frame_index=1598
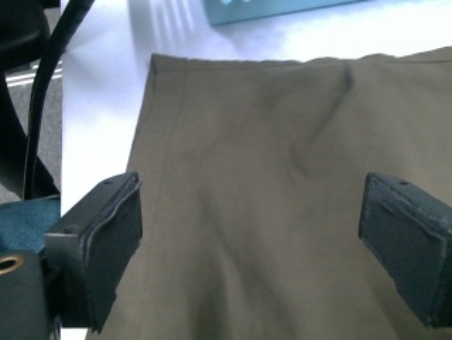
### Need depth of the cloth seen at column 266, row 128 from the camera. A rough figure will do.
It's 19 centimeters away.

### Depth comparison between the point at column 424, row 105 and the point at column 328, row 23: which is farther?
It's the point at column 328, row 23.

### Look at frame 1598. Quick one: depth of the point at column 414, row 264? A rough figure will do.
8 centimeters.

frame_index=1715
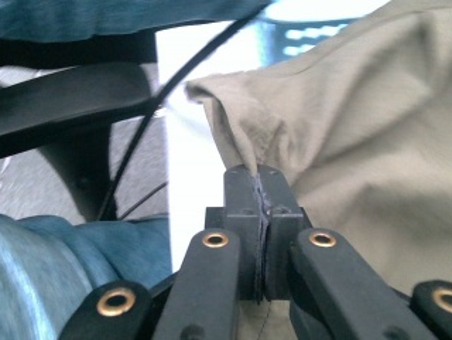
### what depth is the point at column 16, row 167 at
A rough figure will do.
Looks like 119 centimeters.

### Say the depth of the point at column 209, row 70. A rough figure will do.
34 centimeters or so.

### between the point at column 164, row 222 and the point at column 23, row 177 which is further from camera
The point at column 23, row 177 is the farther one.

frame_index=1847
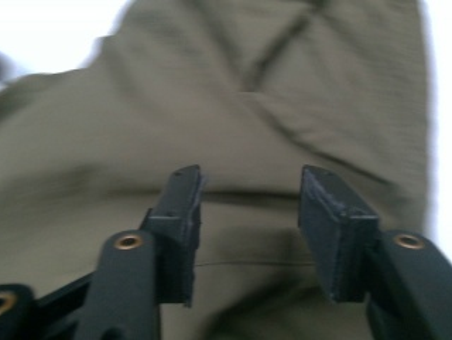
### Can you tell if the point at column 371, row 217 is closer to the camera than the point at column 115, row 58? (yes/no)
yes

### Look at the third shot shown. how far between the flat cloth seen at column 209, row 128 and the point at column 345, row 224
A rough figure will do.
13 centimeters

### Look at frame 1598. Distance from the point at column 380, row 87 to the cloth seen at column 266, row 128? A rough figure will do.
roughly 8 centimeters

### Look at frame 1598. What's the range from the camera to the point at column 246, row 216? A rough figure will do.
Close to 16 centimeters.

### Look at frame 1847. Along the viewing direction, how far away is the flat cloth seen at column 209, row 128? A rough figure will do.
19 centimeters or so.

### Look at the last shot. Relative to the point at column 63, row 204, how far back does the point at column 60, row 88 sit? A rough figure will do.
Looks like 4 centimeters.

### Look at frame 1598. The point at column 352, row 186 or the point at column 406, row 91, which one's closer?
The point at column 352, row 186, I think.

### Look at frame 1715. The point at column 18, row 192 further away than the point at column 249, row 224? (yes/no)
yes

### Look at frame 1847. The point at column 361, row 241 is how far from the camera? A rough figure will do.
7 centimeters, roughly.

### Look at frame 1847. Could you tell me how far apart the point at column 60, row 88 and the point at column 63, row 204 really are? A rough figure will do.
The distance is about 9 centimeters.

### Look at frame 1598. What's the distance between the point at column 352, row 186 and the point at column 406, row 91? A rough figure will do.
roughly 8 centimeters

